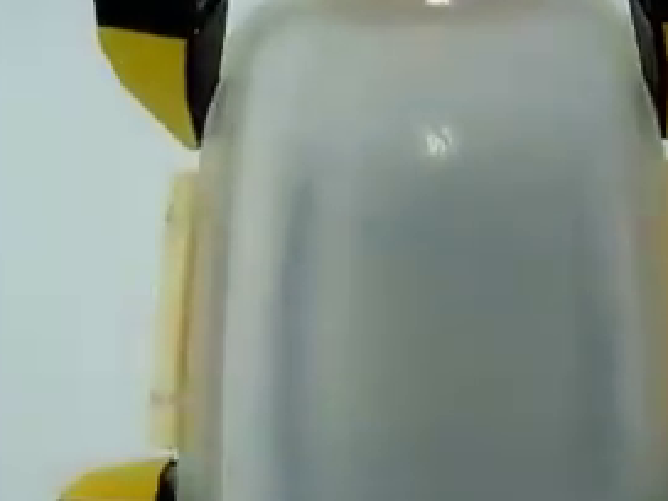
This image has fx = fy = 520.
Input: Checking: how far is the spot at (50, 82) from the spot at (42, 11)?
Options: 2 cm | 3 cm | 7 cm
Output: 7 cm
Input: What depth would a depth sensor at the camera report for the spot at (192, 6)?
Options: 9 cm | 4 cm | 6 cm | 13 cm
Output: 9 cm
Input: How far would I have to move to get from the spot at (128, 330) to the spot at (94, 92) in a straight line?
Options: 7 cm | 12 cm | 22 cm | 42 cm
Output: 12 cm
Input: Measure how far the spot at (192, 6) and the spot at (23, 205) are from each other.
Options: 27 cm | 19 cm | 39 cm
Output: 19 cm
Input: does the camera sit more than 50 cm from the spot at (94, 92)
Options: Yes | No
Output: No
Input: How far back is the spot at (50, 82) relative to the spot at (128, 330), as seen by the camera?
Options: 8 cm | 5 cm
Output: 5 cm
